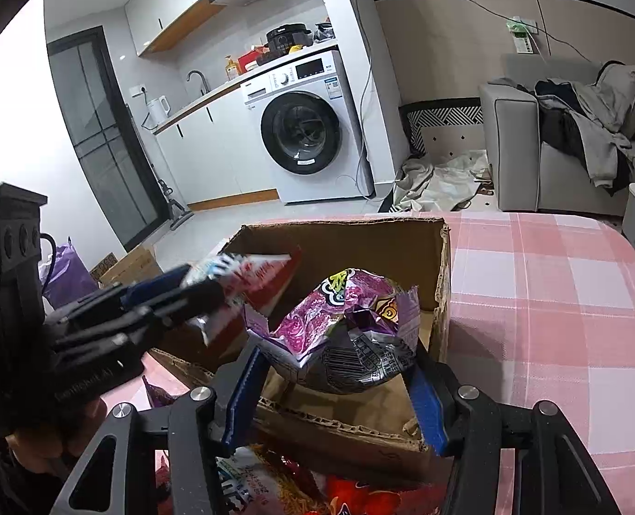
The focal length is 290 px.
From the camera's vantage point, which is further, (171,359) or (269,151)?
(269,151)

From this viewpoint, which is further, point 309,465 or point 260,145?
point 260,145

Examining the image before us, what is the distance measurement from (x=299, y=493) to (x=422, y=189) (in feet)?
7.43

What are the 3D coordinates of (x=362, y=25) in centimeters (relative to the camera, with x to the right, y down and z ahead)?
(29.5, -173.4, 157.0)

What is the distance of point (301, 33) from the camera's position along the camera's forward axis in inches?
78.12

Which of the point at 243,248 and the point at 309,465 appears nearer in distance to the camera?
the point at 309,465

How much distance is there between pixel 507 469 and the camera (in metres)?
0.14

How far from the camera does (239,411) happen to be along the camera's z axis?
76 mm

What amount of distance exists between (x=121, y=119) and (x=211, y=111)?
3.389ft

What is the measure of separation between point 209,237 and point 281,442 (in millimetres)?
2272

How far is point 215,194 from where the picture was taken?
2.77m

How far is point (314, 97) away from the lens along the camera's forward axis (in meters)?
1.91

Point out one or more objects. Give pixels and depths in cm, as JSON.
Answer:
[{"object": "crumpled purple bag", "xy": [345, 329], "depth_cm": 8.8}, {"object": "pink checked table", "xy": [552, 296], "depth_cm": 24.6}]

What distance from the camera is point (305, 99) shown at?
192.9 cm

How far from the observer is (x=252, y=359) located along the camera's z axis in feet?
0.32

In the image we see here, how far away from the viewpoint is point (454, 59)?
5.577 ft

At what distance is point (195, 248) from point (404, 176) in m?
1.84

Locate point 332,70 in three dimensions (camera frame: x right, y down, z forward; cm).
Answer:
(8.6, -138.2, 177.1)
